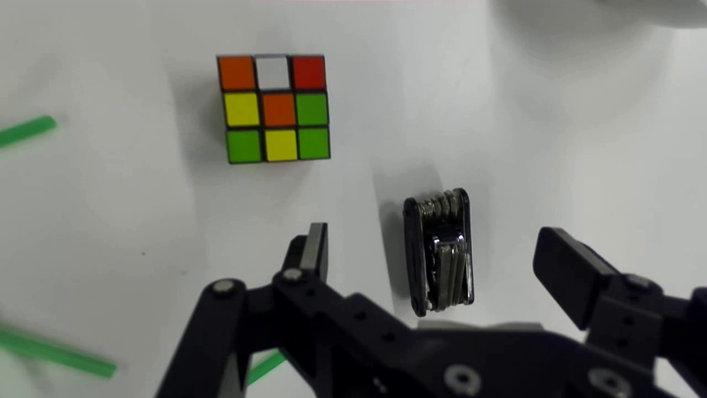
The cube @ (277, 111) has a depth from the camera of 19.3 cm.
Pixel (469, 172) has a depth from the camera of 28.0 cm.
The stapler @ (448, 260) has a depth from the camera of 24.8 cm.
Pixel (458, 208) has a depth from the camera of 25.8 cm.
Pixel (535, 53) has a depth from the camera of 27.6 cm.
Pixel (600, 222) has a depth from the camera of 31.2 cm.
